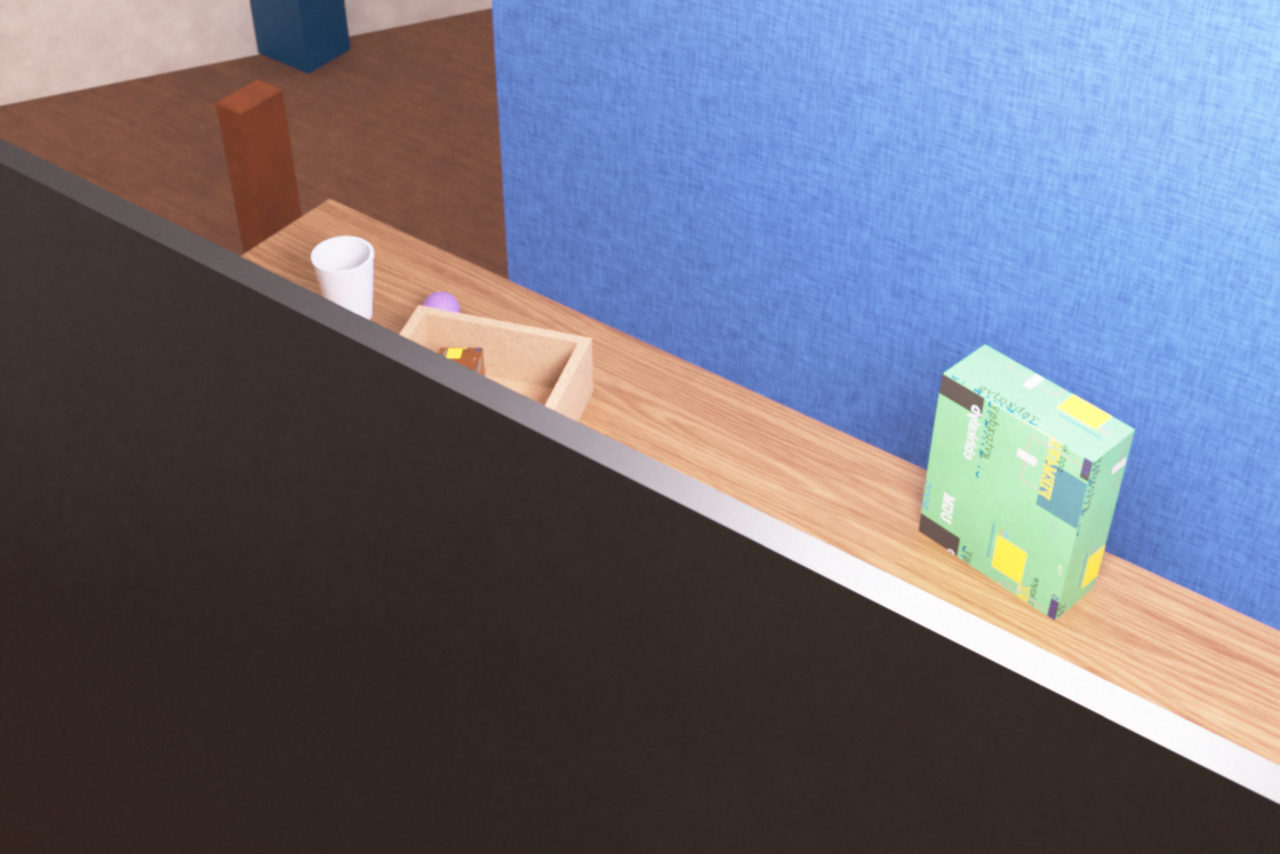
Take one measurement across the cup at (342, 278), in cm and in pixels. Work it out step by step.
True span ≈ 6.0 cm
Edges: (318, 278), (372, 278)
Span in the image = 372 − 318 = 54 px
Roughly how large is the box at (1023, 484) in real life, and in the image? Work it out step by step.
True span ≈ 18.6 cm
Edges: (933, 433), (1107, 532)
Span in the image = √((1107 − 933)² + (532 − 433)²) = 200 px
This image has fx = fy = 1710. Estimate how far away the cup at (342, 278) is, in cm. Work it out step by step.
Depth = focal length × true span / span in the image = 1710 × 6.0 / 54 = 190.0 cm
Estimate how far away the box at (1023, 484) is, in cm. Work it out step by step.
Depth = focal length × true span / span in the image = 1710 × 18.6 / 200 = 159.0 cm
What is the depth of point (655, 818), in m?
1.114
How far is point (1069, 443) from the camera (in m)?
1.515
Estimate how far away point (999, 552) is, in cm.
164.6
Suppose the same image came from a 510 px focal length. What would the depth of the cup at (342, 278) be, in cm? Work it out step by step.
Depth = focal length × true span / span in the image = 510 × 6.0 / 54 = 56.7 cm
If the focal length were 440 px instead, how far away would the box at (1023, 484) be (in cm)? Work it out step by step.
Depth = focal length × true span / span in the image = 440 × 18.6 / 200 = 40.9 cm
